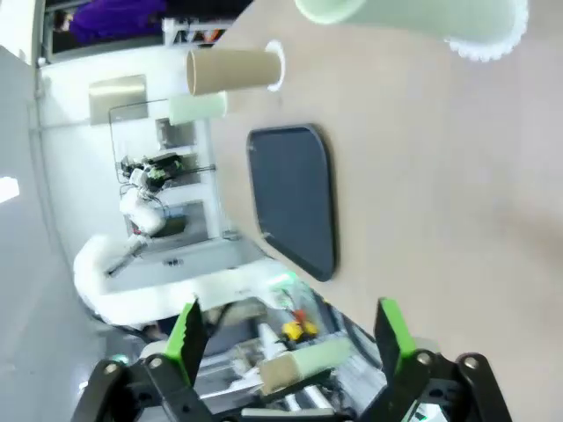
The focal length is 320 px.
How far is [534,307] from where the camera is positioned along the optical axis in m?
0.21

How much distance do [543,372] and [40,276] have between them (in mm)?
3816

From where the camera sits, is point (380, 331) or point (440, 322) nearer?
point (380, 331)

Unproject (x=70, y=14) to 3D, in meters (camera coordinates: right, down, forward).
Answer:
(-1.596, -1.522, 1.617)

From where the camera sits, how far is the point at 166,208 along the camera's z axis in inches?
164.39

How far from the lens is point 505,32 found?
0.18 m

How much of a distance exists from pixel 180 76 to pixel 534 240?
14.800 feet

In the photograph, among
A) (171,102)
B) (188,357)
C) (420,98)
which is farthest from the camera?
(171,102)

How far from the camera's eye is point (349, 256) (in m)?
0.47

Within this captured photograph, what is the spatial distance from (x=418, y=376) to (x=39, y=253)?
12.737 feet

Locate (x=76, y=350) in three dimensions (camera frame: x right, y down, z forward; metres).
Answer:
(-2.540, 1.584, 3.050)

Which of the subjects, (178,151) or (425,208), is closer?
(425,208)

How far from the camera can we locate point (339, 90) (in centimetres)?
40.3

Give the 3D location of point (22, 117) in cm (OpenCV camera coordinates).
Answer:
(-308.9, -119.8, 268.3)

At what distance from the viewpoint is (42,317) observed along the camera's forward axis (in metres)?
2.46

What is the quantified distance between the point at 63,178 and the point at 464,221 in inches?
177.47

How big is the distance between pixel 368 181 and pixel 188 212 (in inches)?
165.39

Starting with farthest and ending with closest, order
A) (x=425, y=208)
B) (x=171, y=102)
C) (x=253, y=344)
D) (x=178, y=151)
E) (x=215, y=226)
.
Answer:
(x=215, y=226)
(x=178, y=151)
(x=253, y=344)
(x=171, y=102)
(x=425, y=208)

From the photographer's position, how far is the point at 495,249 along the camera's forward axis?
9.53 inches

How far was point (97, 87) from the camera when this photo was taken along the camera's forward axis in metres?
3.48

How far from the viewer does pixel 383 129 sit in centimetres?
34.7

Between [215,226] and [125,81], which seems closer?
[125,81]

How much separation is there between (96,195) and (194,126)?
163.5cm
